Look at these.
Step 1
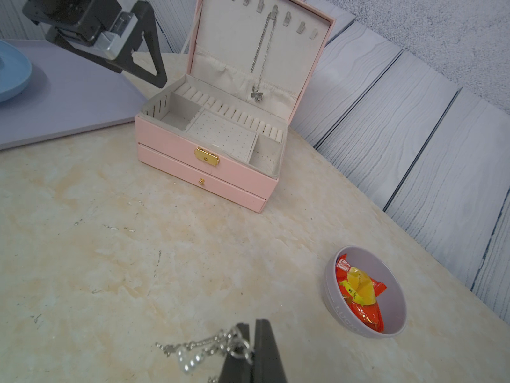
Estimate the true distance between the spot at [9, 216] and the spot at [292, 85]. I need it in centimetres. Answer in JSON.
{"result_cm": 45.9}

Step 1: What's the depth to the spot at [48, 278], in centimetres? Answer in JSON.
{"result_cm": 21.6}

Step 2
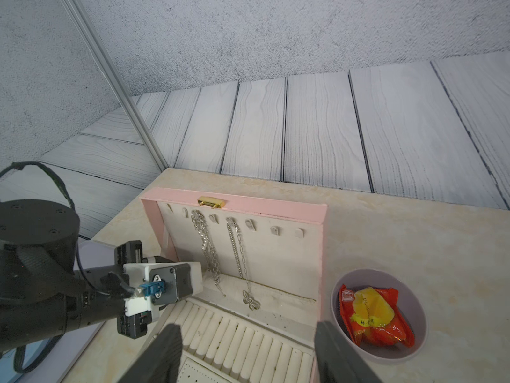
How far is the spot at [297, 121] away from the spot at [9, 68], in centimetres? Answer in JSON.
{"result_cm": 69.2}

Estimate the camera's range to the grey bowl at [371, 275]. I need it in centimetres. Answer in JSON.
{"result_cm": 32.3}

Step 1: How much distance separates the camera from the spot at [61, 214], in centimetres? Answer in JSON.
{"result_cm": 25.9}

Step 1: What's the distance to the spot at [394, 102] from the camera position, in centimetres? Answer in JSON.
{"result_cm": 47.5}

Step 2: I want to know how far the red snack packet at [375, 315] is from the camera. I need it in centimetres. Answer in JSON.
{"result_cm": 29.3}

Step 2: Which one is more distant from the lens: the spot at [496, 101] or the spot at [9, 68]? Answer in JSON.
{"result": "spot at [9, 68]"}

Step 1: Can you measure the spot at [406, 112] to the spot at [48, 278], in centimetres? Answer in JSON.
{"result_cm": 63.9}

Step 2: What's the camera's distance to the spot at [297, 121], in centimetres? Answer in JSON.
{"result_cm": 51.7}

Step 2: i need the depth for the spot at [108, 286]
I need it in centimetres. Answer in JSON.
{"result_cm": 21.5}

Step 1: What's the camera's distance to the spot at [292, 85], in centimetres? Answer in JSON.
{"result_cm": 42.6}

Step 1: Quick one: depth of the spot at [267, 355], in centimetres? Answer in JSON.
{"result_cm": 6.9}

